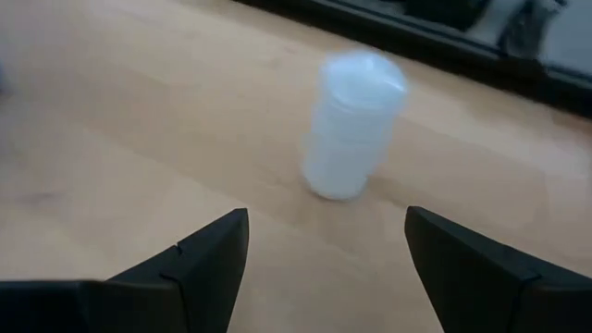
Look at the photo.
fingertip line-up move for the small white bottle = Right: 0.4 in / up: 1.5 in.
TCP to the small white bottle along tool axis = 0.4 in.
